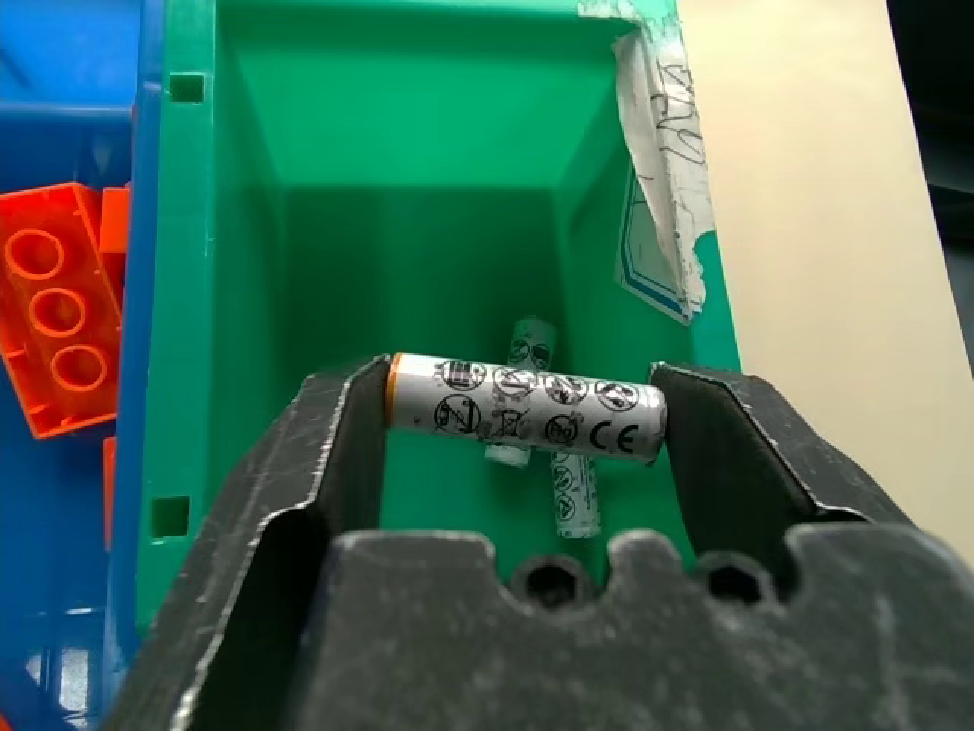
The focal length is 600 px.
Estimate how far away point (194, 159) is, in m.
0.127
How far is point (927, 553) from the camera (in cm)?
5.9
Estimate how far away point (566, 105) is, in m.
0.189
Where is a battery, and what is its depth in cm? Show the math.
Location: (525, 405)
Edges: (386, 391), (665, 427)
Span in pixels = √((665 − 386)² + (427 − 391)²) = 281 px
Real span ≈ 4.8 cm
Distance from the camera = focal length × real span / span in pixels = 600 × 4.8 / 281 = 10.2 cm
